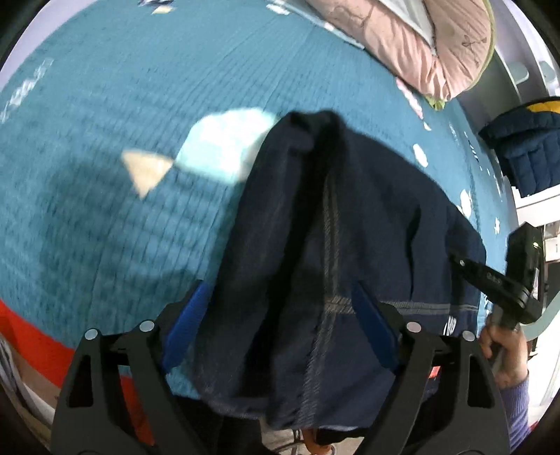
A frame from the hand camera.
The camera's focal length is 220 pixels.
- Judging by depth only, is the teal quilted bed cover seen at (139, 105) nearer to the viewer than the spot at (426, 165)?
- yep
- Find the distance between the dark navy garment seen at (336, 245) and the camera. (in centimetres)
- About 13.5 centimetres from the camera.
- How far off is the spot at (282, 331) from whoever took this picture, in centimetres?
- Maybe 11.6 centimetres.
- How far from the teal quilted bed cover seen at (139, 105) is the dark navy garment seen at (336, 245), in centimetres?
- Roughly 17.8 centimetres.
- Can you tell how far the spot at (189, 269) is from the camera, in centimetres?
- It's roughly 12.1 centimetres from the lens.
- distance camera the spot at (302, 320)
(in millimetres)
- About 119 millimetres.
